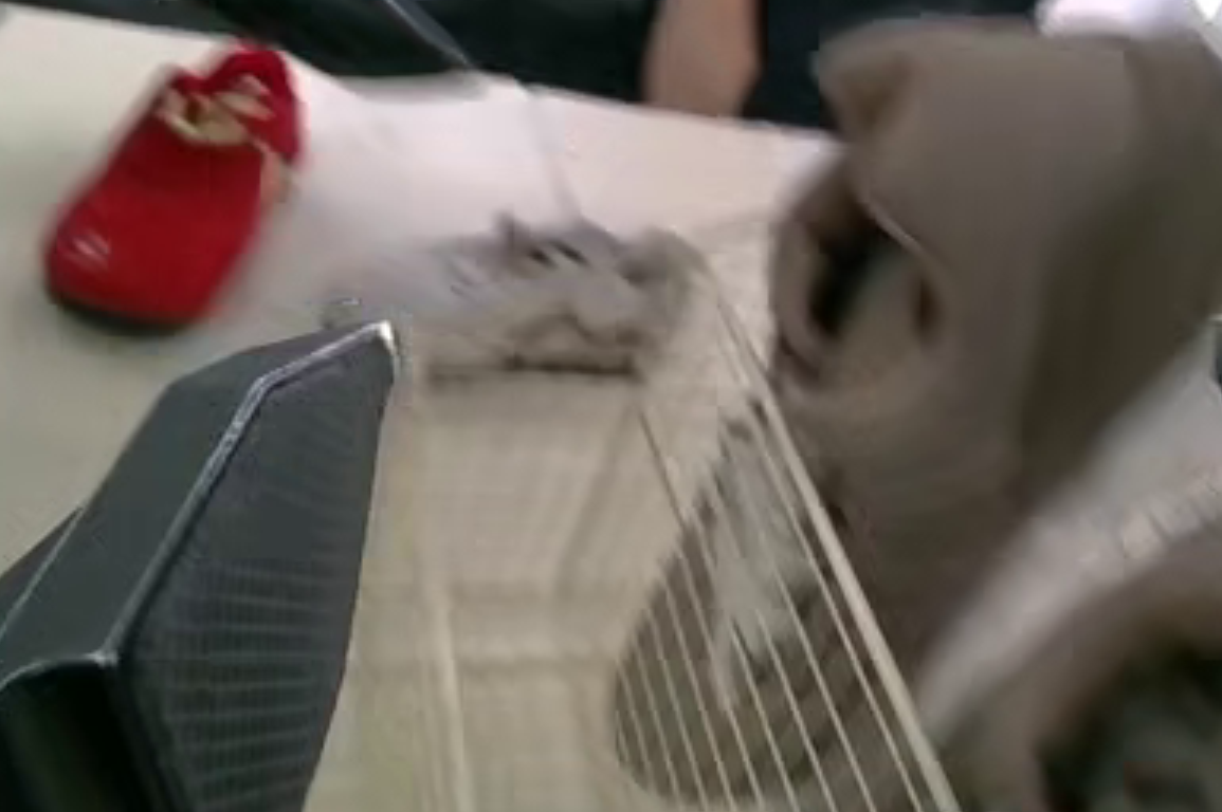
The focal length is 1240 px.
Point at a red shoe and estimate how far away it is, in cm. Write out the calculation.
Pixel: (157, 233)
Opposite edges: (122, 143), (251, 240)
Size in the image = sqrt((251 - 122)^2 + (240 - 143)^2) = 161 px
Physical size: about 7.0 cm
Distance from the camera = focal length * physical size / size in the image = 1240 * 7.0 / 161 = 53.9 cm
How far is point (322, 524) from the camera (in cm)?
8.6
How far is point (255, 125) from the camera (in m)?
0.564
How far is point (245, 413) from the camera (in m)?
0.076
